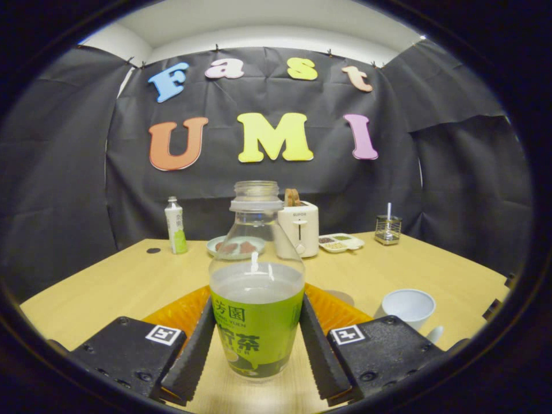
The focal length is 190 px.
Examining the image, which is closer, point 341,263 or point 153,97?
point 341,263

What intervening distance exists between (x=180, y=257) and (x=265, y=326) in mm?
507

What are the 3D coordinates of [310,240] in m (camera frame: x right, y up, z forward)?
(0.098, -0.105, 0.506)

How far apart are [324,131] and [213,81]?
688 millimetres

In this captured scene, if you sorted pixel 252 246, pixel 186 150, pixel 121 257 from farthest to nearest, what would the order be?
pixel 186 150
pixel 121 257
pixel 252 246

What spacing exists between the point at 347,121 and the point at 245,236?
99.3cm

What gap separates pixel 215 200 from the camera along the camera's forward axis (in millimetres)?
753

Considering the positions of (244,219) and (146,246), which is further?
(146,246)

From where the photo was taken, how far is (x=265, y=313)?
0.086 metres

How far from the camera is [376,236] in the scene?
24.12 inches

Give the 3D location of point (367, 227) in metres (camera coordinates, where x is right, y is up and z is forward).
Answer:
(0.467, -0.115, 0.854)

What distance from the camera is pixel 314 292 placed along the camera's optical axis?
0.119 m

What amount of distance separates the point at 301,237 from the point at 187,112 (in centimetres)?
85.0

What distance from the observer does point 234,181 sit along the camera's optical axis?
77.0 cm

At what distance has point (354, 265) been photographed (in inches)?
16.84

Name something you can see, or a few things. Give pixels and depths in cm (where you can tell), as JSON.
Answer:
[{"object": "divided dish", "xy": [341, 242], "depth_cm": 59.3}, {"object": "white cup", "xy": [407, 308]}, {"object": "small glass holder", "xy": [388, 229]}, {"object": "clear bottle", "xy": [255, 276]}, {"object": "wooden table", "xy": [117, 282], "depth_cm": 27.9}, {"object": "orange ribbed coaster", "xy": [175, 313], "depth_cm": 8.1}]

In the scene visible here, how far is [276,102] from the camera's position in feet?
2.649

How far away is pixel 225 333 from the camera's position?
92mm
